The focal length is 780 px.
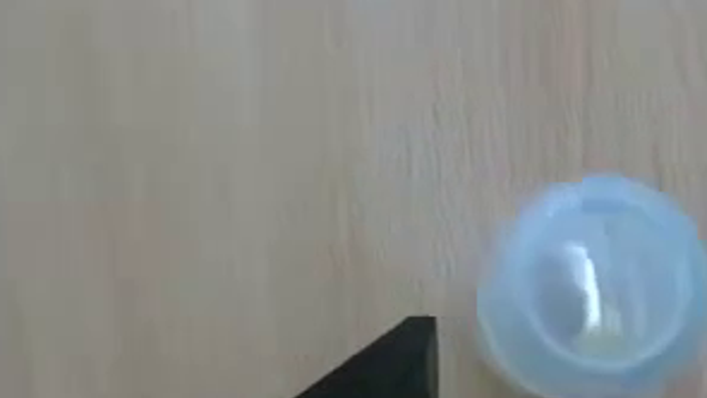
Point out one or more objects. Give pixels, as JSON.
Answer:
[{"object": "white cap", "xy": [595, 288]}]

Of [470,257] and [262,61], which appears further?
[262,61]

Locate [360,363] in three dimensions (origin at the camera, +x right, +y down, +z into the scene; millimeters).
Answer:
(1, 18, 88)

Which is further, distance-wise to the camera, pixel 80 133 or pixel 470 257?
pixel 80 133

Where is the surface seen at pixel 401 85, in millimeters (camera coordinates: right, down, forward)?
(21, -48, 336)

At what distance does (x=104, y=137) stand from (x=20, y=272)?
0.061m

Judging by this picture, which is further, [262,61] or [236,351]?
[262,61]

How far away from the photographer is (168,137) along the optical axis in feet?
1.116

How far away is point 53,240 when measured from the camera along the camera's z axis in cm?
33.4

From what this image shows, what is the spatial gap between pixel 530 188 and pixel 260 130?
11.4 cm

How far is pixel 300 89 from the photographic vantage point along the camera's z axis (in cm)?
34.0

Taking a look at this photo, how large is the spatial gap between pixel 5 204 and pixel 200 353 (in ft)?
0.322

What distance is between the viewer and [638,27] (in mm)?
331

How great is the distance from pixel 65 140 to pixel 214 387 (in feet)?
0.386

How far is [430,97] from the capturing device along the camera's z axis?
13.11 inches

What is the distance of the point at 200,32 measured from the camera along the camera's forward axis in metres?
0.350

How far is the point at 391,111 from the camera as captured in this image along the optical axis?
33.3 cm

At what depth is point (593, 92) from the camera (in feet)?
1.069
